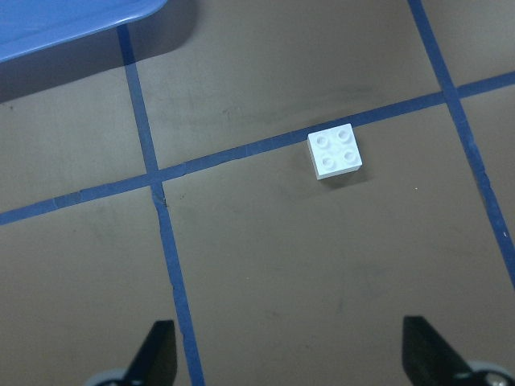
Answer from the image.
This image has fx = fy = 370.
**Measure how far the block is from the gripper's fingertips. (Unit: cm) Roughly is fine.**
15 cm

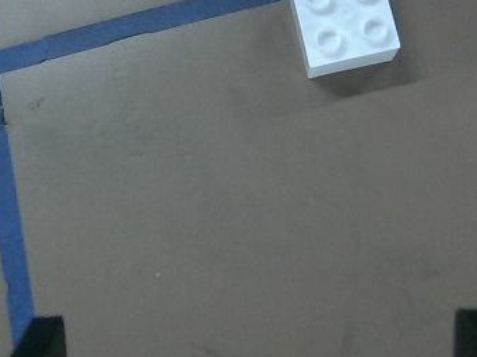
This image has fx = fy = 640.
**Measure how far the block is from the gripper's fingertips. (Unit: cm) Roughly is fine.**
11 cm

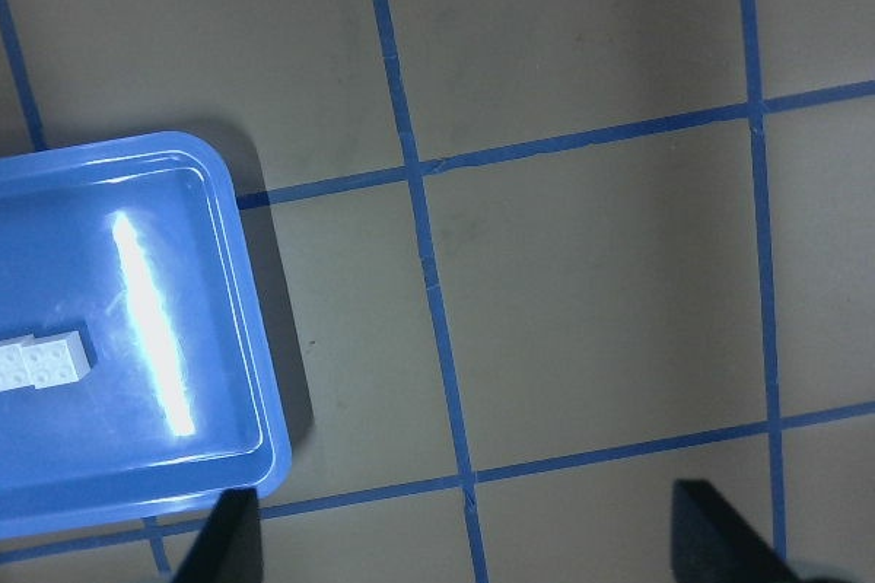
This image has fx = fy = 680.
**Measure how far the block @ <2, 357> is from the gripper's fingertips. (Unit: cm) Roughly is fine.**
43 cm

